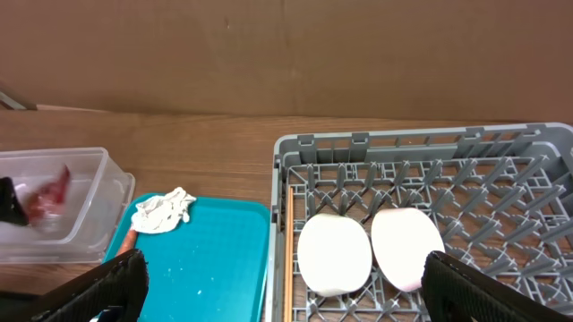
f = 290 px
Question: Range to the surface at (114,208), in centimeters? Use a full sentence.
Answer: Along the camera's viewing axis, the surface at (114,208) is 56.7 centimeters out.

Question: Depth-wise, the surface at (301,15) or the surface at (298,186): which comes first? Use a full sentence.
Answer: The surface at (301,15) and the surface at (298,186) differ in depth, and the closer of them is the surface at (301,15).

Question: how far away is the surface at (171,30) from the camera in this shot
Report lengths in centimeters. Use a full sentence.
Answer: From the lens, the surface at (171,30) is about 53.9 centimeters away.

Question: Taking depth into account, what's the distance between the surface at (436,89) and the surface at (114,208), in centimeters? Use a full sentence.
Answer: The surface at (114,208) lies at a distance from the surface at (436,89) of about 67.3 centimeters.

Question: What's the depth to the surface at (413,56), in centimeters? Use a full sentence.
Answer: The depth of the surface at (413,56) is 50.9 centimeters.

